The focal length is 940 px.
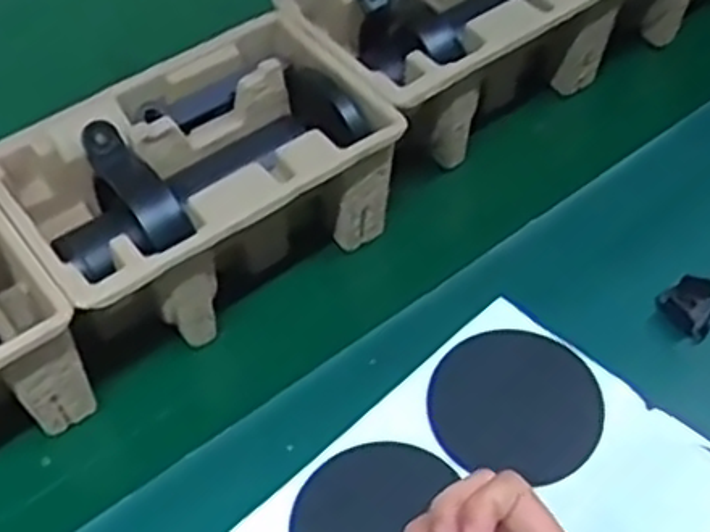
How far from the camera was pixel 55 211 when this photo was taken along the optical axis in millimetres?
602

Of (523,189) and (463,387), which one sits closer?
(463,387)

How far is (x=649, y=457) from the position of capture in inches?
19.76

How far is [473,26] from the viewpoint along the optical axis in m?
0.637

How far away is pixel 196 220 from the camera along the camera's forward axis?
0.546 meters

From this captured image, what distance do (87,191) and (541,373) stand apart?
30.0 cm

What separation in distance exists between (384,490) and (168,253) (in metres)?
0.173

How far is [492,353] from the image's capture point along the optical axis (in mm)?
525

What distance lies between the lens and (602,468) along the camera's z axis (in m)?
0.505

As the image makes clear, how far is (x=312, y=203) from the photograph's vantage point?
0.631m

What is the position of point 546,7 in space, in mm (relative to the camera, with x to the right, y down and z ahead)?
(133, -181, 654)

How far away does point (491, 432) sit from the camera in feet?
1.656

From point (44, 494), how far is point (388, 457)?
255 millimetres

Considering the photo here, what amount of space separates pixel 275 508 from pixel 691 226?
1.680ft

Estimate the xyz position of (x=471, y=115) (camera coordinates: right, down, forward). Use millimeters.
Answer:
(83, -107, 666)

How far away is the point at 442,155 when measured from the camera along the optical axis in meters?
0.691

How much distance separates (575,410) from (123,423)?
0.300 meters

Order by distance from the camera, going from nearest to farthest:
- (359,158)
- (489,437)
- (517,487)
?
(517,487) → (489,437) → (359,158)

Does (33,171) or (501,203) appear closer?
(33,171)

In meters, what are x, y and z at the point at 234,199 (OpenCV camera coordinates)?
(-0.069, -0.039, 0.546)

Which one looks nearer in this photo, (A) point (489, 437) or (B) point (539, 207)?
(A) point (489, 437)

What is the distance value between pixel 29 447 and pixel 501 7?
42.2cm

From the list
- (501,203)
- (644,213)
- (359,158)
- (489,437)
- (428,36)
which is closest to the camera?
(489,437)
